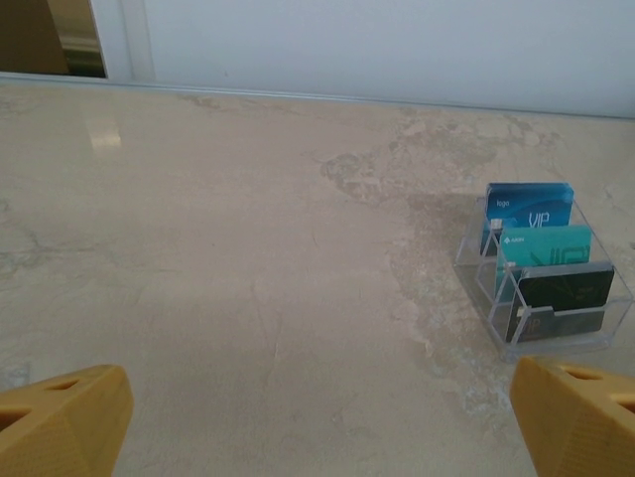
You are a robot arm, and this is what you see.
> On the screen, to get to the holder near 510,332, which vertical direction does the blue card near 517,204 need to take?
down
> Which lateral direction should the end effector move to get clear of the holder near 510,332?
left
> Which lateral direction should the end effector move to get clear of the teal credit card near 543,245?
left
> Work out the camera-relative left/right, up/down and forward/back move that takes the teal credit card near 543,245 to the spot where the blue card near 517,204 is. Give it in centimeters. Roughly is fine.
left: 2, up: 3, forward: 1
